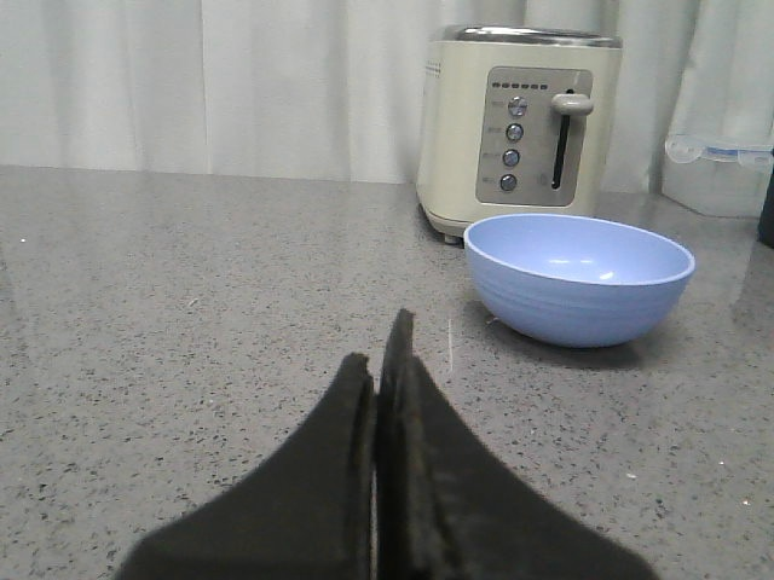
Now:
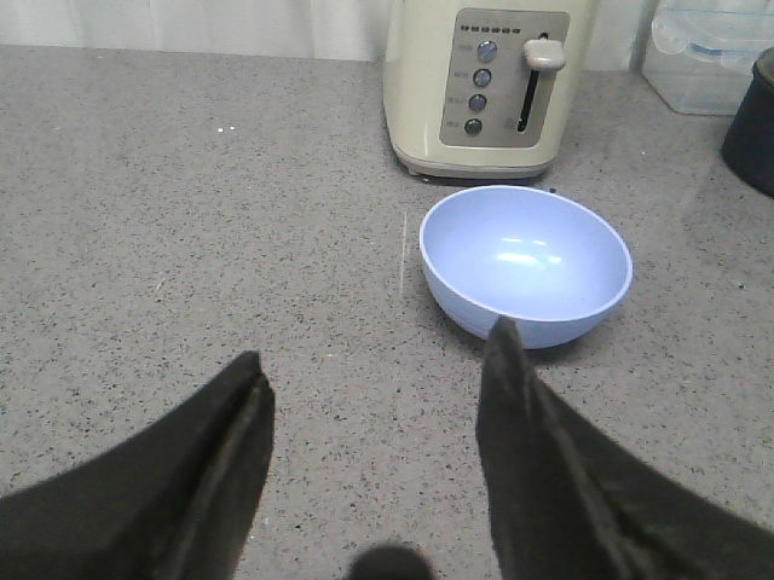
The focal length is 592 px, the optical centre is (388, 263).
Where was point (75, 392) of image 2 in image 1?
[90, 371]
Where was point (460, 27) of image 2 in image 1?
[491, 84]
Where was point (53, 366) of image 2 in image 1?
[70, 353]
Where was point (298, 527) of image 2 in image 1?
hidden
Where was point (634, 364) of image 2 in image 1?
[715, 371]
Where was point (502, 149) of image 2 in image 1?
[538, 207]
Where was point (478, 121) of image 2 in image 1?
[512, 177]
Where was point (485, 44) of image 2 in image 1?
[515, 99]
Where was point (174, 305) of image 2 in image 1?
[206, 316]
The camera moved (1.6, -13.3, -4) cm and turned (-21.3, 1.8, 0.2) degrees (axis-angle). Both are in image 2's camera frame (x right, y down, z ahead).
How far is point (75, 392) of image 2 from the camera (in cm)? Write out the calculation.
Same point in image 1: (90, 371)
Lens distortion: small
Corrected for the turn = (90, 371) rotated by (21.3, -1.8, -0.2) degrees = (66, 149)
Shift in y = 149 − 392 = -243 px
Pixels from centre = 149 − 263 = -114 px
Depth = (focal length × move down − pixels from centre × move ahead) / shift = (592 × (-13.3) − (-114) × (-4)) / (-243) = (-7873.6 − 456) / (-243) = -8329.6 / (-243) = 34.3 cm
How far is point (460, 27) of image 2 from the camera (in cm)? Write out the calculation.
Same point in image 1: (491, 84)
Lens distortion: small
Corrected for the turn = (491, 84) rotated by (21.3, -1.8, -0.2) degrees = (491, -200)
Shift in y = -200 − 27 = -227 px
Pixels from centre = -200 − 263 = -463 px
Depth = (focal length × move down − pixels from centre × move ahead) / shift = (592 × (-13.3) − (-463) × (-4)) / (-227) = (-7873.6 − 1852) / (-227) = -9725.6 / (-227) = 42.8 cm
